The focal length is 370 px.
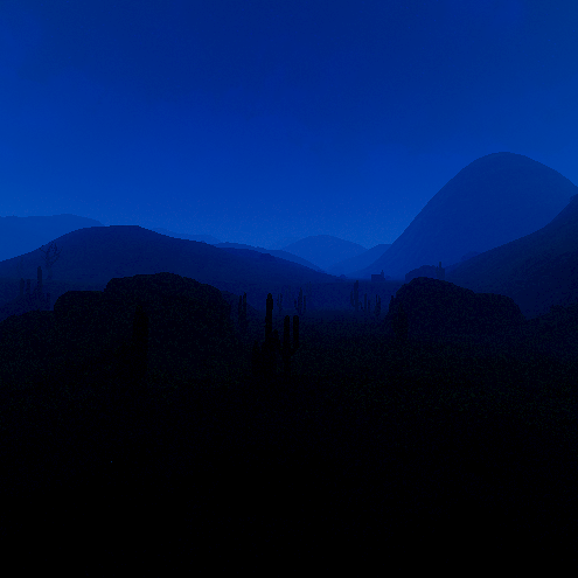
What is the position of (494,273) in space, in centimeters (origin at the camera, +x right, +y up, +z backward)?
(3441, 258, -6466)

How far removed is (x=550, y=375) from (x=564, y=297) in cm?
2848

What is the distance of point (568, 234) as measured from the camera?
6277 cm

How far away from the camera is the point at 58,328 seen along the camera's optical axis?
21.8m

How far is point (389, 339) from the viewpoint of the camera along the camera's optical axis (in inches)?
1142

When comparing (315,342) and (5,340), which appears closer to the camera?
(5,340)

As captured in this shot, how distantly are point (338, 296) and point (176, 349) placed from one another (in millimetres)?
59526

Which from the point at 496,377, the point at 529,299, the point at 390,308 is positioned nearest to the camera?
the point at 496,377

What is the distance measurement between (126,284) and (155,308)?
4.74 meters

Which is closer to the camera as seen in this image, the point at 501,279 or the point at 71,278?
the point at 501,279

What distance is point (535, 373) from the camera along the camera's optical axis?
18.9 metres

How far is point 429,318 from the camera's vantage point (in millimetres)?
35068

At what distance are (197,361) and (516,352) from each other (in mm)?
19666

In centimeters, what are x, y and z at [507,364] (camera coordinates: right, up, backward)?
(1166, -406, -2071)

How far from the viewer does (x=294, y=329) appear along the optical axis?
1476 centimetres

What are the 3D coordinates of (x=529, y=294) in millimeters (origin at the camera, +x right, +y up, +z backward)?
(31020, -734, -50059)

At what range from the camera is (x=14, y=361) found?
18.7 meters

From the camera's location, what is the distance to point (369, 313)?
55.8m

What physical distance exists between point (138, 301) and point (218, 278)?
50358mm

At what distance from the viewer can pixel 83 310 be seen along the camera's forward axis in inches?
879

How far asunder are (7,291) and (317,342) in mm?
49026

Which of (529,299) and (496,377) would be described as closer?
(496,377)

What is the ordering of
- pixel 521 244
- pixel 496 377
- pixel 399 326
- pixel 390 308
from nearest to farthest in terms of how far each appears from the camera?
pixel 496 377
pixel 399 326
pixel 390 308
pixel 521 244
